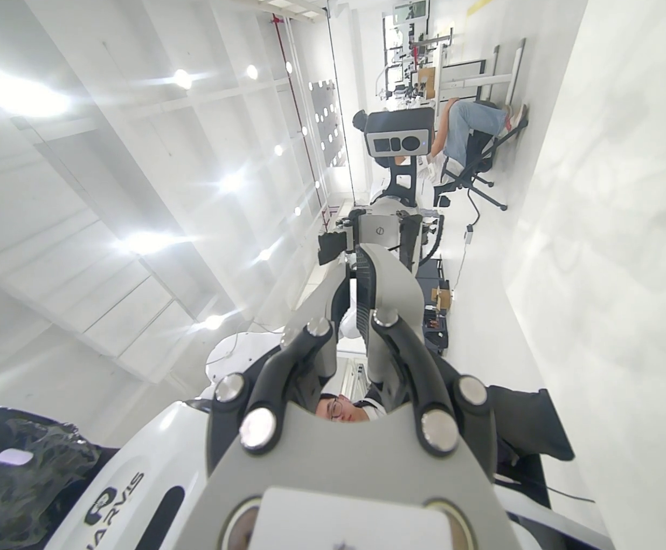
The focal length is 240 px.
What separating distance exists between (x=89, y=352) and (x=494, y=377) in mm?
4872

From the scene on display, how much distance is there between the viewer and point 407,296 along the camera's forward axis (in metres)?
0.097

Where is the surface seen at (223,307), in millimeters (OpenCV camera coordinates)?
(-2022, 586, 4764)

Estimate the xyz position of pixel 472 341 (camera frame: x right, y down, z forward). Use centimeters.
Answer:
(178.3, 83.2, 294.5)

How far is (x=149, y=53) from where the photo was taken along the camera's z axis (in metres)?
3.252

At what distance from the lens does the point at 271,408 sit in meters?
0.066

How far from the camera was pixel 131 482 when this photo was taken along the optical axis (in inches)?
13.74

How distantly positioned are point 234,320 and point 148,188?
8.476 ft

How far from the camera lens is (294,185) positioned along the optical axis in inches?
231.71

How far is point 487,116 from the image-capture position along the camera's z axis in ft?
5.419

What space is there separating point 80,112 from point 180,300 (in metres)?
2.658

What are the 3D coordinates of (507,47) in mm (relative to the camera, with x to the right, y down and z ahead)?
(1498, -1952, 1800)

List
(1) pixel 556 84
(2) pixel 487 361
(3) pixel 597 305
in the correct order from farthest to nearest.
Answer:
1. (2) pixel 487 361
2. (1) pixel 556 84
3. (3) pixel 597 305

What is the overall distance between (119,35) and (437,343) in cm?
625.4

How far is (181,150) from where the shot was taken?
3.705 m

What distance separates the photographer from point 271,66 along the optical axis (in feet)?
16.614

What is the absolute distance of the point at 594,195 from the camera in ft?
0.726

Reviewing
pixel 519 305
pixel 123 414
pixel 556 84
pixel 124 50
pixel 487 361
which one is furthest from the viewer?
pixel 123 414

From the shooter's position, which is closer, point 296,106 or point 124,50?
point 124,50

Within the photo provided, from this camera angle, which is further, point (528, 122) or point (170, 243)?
point (170, 243)

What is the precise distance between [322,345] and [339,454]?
33 mm

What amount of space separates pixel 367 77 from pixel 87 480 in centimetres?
691.1

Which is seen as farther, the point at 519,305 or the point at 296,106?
the point at 296,106
